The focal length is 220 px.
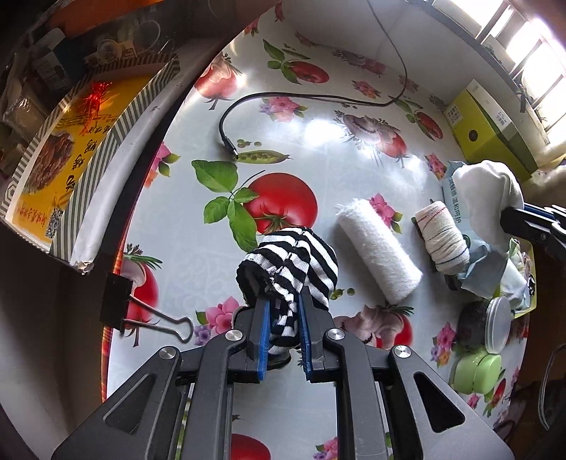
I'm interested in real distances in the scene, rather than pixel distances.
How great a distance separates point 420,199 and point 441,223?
0.061m

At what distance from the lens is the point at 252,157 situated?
208 mm

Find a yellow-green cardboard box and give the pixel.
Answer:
(492,131)

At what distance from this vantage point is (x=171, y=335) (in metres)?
0.151

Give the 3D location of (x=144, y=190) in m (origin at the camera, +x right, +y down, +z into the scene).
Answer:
(-0.130, -0.045, 0.174)

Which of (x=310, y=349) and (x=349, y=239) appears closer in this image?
(x=310, y=349)

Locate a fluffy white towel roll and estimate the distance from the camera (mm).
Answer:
(380, 251), 175 mm

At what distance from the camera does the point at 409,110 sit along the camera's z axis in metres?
0.300

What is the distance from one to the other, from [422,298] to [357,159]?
0.173 meters

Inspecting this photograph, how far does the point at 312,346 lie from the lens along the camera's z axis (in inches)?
2.88

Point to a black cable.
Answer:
[295,94]

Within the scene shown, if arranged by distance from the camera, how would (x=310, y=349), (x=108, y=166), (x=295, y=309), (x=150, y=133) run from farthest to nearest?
1. (x=150, y=133)
2. (x=108, y=166)
3. (x=295, y=309)
4. (x=310, y=349)

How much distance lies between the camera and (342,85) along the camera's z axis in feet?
0.917

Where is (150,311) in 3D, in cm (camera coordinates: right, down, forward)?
(-11.2, 6.3, 15.3)

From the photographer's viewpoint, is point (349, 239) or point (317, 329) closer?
point (317, 329)

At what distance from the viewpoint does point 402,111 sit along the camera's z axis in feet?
0.956

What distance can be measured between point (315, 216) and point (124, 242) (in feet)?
0.601

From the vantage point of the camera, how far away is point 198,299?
0.164m

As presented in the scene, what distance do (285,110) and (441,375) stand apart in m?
0.381

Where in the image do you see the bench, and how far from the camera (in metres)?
[301,142], 0.224 metres

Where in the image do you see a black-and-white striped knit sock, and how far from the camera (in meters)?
(294, 262), 0.114 meters

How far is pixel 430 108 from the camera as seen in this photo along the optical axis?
1.080ft
